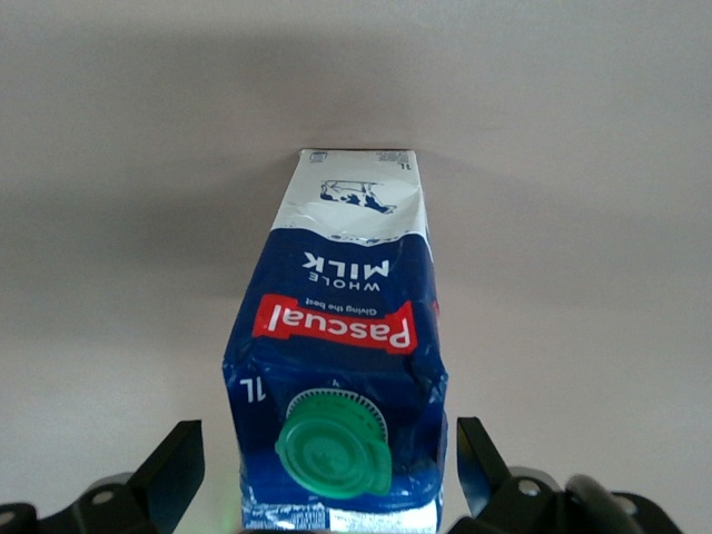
(1) Find the distance between the green cap and the camera. Give it in cm. Format: JSON
Solution: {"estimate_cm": 12.0}
(2) Jaw opening for the green cap (cm)? Format: JSON
Solution: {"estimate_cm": 3.2}
